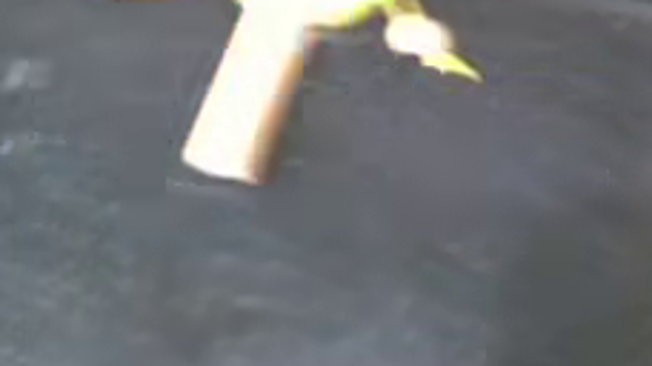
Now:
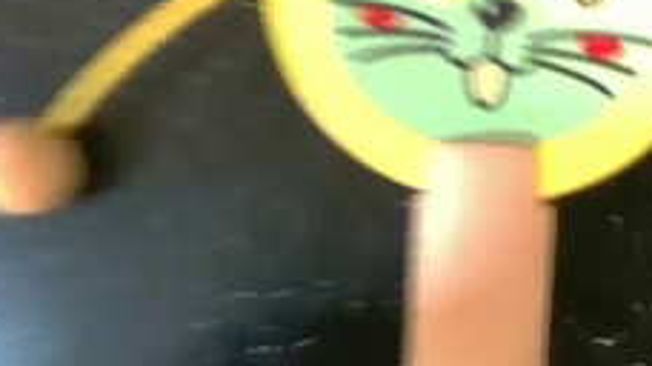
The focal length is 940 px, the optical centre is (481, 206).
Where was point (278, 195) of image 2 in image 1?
[214, 19]
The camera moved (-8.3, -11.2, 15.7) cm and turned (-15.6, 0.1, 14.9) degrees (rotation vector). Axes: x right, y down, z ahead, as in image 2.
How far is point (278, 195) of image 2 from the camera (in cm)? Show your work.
In image 1: (214, 19)
Lens distortion: small
Without the rotation = (214, 19) rotated by (15.6, -0.1, -14.9) degrees = (111, -181)
Parallax in y = -181 - 195 = -376 px
Pixels from centre = -181 - 206 = -387 px
Depth = (focal length * move down - pixels from centre * move ahead) / parallax = (940 * (-11.2) - (-387) * 15.7) / (-376) = (-10528 - (-6075.9)) / (-376) = -4452.1 / (-376) = 11.8 cm
